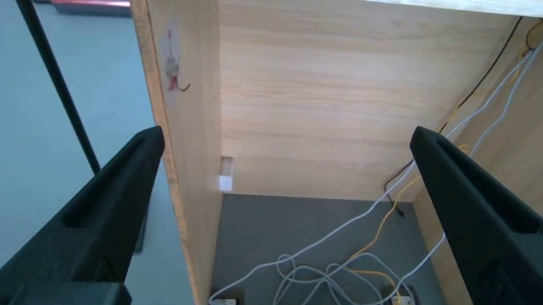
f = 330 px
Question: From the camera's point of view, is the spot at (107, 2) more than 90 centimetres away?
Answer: Yes

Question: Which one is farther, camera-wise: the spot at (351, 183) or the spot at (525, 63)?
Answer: The spot at (351, 183)

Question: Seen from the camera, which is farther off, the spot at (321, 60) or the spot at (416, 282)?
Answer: The spot at (416, 282)

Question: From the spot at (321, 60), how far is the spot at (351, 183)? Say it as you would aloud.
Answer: Fifty-one centimetres

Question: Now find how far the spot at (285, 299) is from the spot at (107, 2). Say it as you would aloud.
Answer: One hundred ninety-five centimetres

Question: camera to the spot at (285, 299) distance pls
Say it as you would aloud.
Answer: One hundred one centimetres

